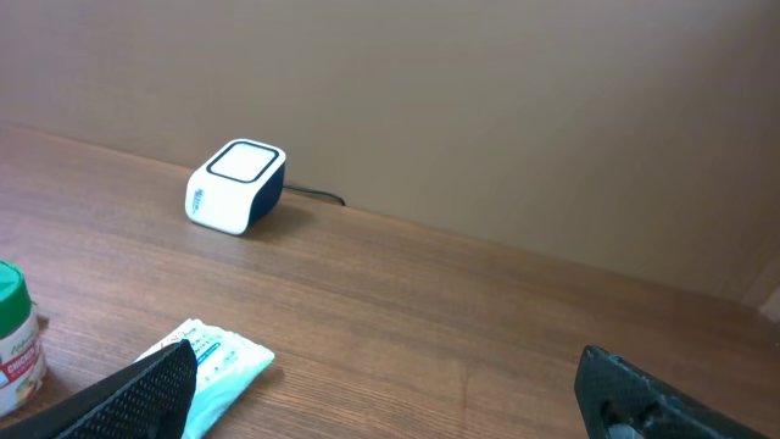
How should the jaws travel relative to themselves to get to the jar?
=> Move the gripper 223 mm left, 110 mm down and 108 mm forward.
